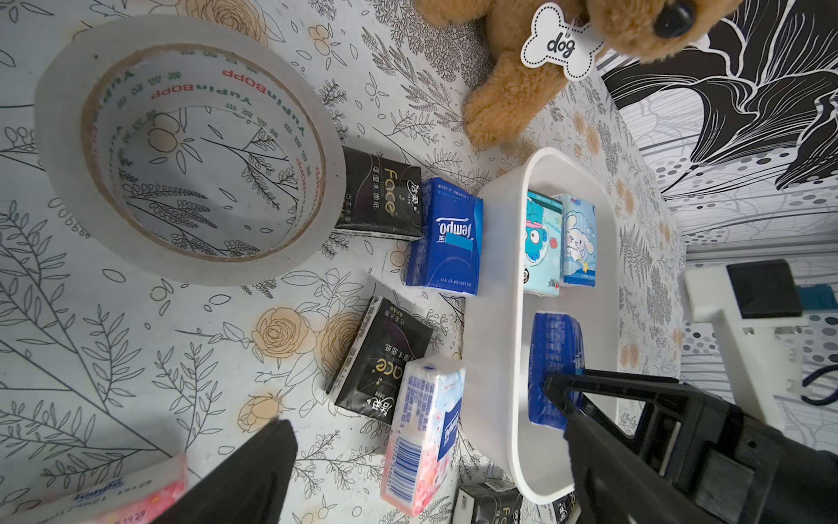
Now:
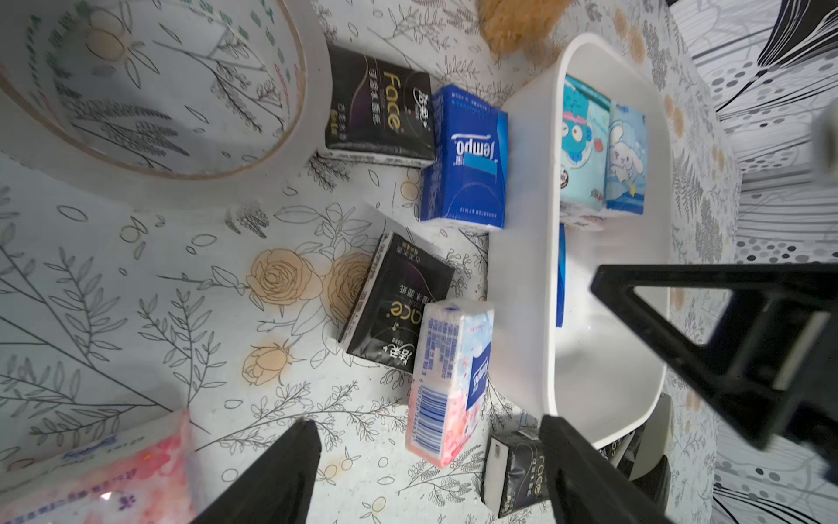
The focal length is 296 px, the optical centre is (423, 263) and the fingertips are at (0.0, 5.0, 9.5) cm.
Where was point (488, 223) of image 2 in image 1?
[464, 291]
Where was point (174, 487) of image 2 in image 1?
out of view
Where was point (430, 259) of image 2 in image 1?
[412, 321]
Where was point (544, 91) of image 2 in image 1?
[512, 190]
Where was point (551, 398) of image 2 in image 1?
[513, 452]
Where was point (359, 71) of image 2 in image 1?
[365, 168]
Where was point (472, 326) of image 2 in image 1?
[445, 385]
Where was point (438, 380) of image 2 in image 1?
[414, 432]
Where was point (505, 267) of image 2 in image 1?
[478, 331]
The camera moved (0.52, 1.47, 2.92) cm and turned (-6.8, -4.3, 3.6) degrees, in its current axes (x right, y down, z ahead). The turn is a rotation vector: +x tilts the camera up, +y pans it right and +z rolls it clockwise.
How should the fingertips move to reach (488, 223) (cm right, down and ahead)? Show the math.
Same point in image 1: (464, 291)
Lens distortion: small, but non-square pixels can throw off triangulation
Depth: about 18.8 cm
Right of the camera = (x - centre x) * depth / focal length = (488 - 423) * 18.8 / 296 = 4.1 cm
Down from the camera = (y - centre y) * depth / focal length = (223 - 263) * 18.8 / 296 = -2.5 cm
Offset = (right, down, depth) - fingertips = (4.1, -2.5, 18.8) - (0.0, 5.0, 9.5) = (4.1, -7.5, 9.3) cm
Between the fingers? no
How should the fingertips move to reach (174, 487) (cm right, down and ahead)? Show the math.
Same point in image 1: out of view, so can't triangulate
Depth: about 10.4 cm
Right of the camera: about -8.8 cm
Down from the camera: about 7.4 cm
Offset = (right, down, depth) - fingertips = (-8.8, 7.4, 10.4) - (0.0, 5.0, 9.5) = (-8.8, 2.4, 0.9) cm
Between the fingers? no
